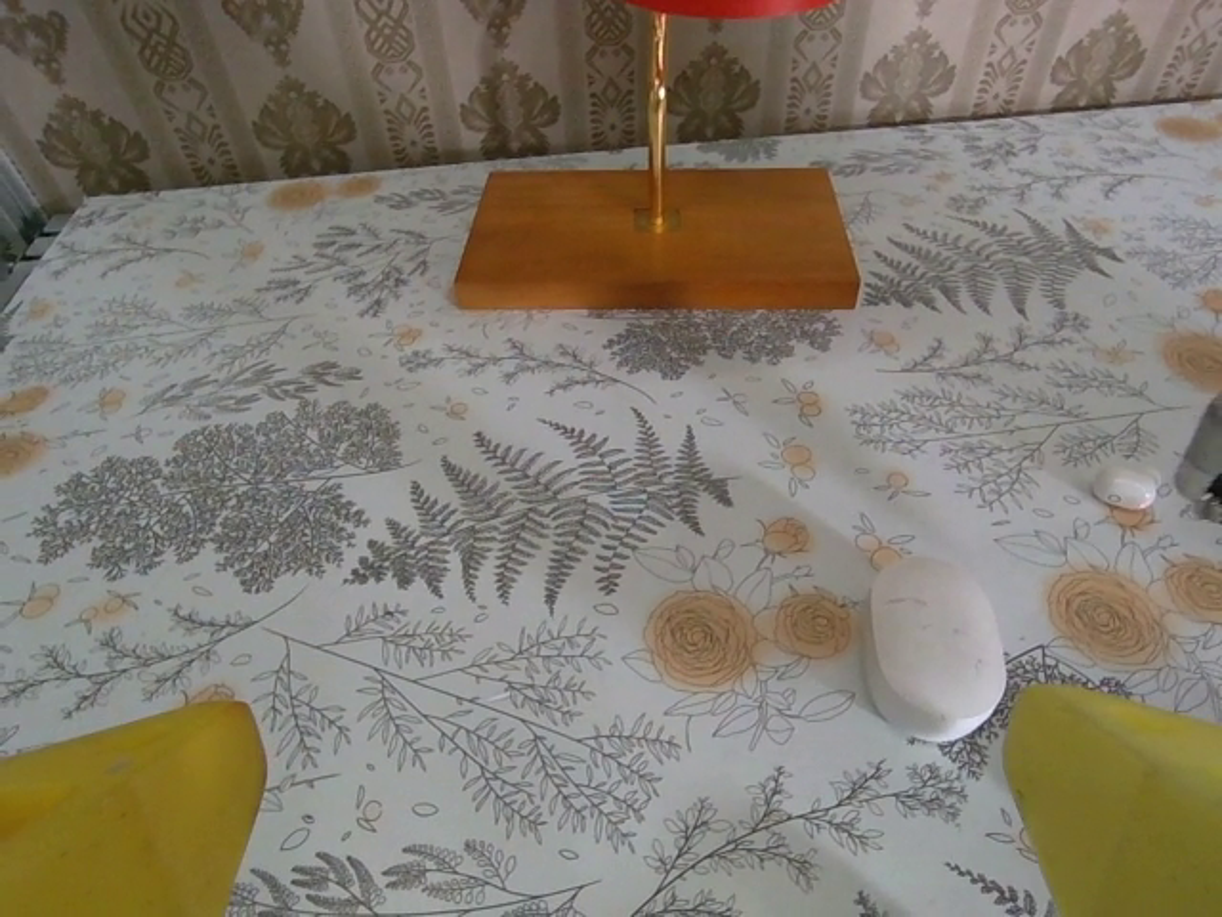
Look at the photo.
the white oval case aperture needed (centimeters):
4.3
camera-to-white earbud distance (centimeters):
29.3
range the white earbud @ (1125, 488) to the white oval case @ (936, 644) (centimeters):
12.7
